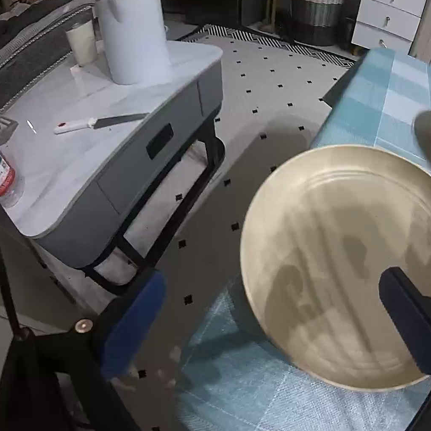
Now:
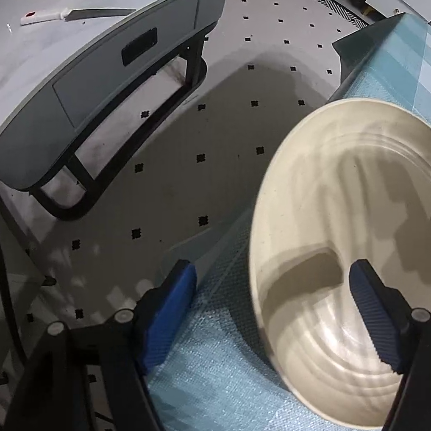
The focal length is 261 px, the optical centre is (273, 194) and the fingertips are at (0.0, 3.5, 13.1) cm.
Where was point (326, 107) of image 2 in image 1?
[288, 162]
